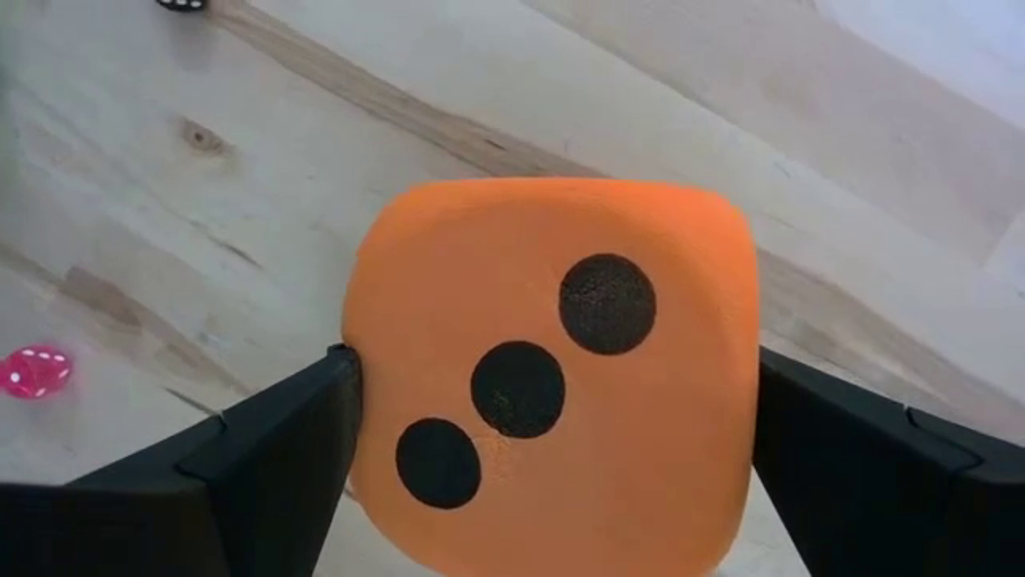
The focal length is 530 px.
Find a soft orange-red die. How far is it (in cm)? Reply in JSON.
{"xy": [550, 327], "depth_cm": 9.0}
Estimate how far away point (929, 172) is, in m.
0.158
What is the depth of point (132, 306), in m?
0.160
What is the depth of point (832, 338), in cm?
16.2
